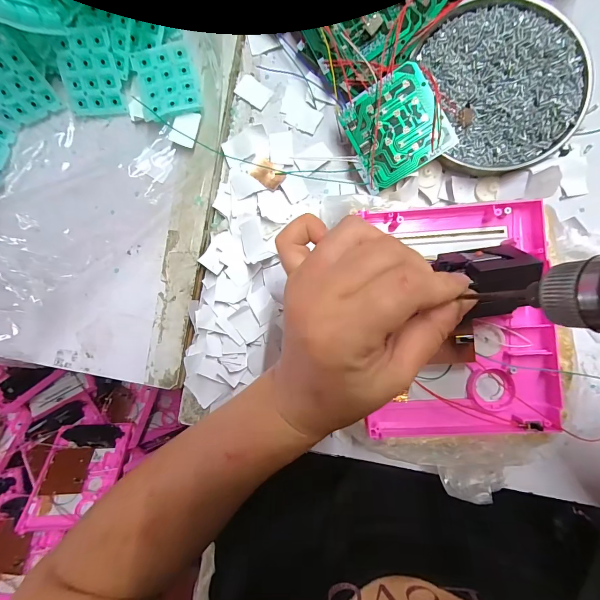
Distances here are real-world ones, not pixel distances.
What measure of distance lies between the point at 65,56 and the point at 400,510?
1.596 ft

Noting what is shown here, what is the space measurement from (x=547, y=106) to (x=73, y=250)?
401mm

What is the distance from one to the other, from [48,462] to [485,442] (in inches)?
27.14

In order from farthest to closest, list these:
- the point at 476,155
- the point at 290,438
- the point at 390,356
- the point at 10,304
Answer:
the point at 476,155 → the point at 10,304 → the point at 290,438 → the point at 390,356

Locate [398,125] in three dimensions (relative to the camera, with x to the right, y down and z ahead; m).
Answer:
(0.076, -0.135, 0.257)

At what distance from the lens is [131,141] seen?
0.292m

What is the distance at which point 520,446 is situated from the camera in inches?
9.40

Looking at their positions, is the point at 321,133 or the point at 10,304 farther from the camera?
the point at 321,133

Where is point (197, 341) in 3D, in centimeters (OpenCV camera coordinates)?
(-9.0, 3.6, 29.0)

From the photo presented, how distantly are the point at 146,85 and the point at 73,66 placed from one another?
60 mm

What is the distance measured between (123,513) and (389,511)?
0.225 metres

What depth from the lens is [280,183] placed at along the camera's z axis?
28.3 centimetres

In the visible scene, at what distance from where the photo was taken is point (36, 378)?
2.127ft

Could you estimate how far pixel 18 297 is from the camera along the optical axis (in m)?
0.228

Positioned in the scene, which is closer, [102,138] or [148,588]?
[148,588]

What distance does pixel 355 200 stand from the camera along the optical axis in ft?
0.846

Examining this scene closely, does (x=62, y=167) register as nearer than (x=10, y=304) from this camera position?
No

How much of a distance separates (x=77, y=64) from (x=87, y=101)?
0.026 metres

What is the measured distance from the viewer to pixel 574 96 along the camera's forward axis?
0.254m

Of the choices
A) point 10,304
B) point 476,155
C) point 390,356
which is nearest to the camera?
point 390,356

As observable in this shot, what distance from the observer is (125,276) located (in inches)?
11.31

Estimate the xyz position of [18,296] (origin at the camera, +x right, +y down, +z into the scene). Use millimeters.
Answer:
(-193, -3, 228)

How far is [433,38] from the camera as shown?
265 millimetres
